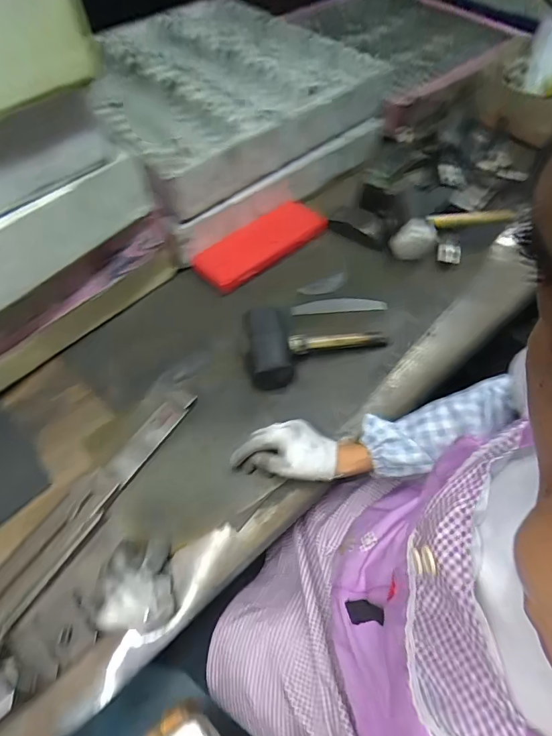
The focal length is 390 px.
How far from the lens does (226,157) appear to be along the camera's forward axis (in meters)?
0.621

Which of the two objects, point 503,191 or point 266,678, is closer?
point 266,678

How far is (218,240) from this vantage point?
74.7 cm

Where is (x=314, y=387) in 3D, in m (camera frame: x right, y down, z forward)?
(0.058, 0.029, 0.595)

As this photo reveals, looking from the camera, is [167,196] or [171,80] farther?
[171,80]

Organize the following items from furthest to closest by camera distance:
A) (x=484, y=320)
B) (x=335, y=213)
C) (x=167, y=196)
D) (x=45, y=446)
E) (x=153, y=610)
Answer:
(x=335, y=213) → (x=484, y=320) → (x=167, y=196) → (x=45, y=446) → (x=153, y=610)

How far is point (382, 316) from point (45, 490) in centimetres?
57.7

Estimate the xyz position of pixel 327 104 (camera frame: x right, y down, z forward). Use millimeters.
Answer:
(97, -493, 738)

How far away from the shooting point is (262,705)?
470 mm

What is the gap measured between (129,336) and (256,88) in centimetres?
55.8

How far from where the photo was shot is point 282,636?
0.496 m

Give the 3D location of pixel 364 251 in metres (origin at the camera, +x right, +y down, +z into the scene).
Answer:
(0.174, -0.227, 0.770)

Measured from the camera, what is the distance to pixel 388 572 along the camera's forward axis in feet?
1.398

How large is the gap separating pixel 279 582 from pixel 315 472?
0.789ft

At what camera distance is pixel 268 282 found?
0.730 m

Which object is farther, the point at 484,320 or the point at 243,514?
the point at 484,320

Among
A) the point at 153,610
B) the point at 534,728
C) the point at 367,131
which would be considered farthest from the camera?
the point at 367,131

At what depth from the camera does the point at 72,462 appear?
0.544 metres

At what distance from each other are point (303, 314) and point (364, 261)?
0.633 feet

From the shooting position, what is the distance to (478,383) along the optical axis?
0.491 m

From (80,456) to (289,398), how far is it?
12.00 inches

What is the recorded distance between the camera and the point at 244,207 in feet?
2.445

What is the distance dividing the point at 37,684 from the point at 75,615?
0.063m
